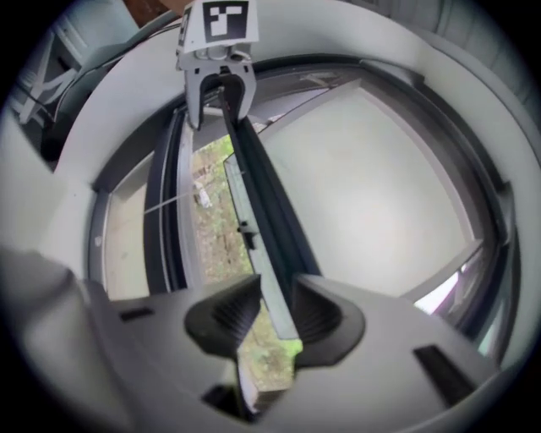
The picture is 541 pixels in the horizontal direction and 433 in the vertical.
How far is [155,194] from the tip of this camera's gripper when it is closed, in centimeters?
25.1

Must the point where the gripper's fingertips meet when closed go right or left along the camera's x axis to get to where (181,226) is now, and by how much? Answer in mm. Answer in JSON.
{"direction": "left", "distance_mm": 154}

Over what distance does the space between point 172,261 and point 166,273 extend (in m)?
0.020

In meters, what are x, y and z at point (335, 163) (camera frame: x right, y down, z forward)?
(0.215, -0.172, 0.399)

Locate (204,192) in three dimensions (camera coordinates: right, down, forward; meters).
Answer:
(-1.058, -0.327, 1.829)

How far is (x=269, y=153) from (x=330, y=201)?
336 millimetres

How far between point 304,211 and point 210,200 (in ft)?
5.699

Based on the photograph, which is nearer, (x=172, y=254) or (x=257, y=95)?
(x=172, y=254)

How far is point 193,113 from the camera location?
14.6cm

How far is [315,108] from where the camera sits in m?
0.462

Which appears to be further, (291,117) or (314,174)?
(291,117)

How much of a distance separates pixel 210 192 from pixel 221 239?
30.49 inches

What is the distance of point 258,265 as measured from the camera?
43.2cm

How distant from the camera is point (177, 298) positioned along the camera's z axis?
4.8 cm

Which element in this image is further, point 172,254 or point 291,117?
point 291,117

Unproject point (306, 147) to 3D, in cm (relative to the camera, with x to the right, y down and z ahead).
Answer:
(13.0, -25.7, 45.6)

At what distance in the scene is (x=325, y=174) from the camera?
40.8 centimetres

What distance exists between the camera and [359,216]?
34.2 cm

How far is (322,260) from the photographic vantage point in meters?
0.369

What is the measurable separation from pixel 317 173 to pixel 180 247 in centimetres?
43.7

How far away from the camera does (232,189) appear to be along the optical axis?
0.542 m

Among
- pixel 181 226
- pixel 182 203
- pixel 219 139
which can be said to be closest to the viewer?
pixel 181 226

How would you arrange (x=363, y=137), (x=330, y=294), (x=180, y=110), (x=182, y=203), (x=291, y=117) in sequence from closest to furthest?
(x=330, y=294) < (x=182, y=203) < (x=180, y=110) < (x=363, y=137) < (x=291, y=117)

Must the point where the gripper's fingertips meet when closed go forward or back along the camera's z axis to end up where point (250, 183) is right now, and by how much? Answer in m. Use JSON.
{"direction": "forward", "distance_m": 0.049}

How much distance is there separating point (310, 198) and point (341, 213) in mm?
113

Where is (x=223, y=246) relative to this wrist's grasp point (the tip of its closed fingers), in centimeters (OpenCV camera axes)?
(-63.8, 38.0, 146.3)

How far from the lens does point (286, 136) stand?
0.505 metres
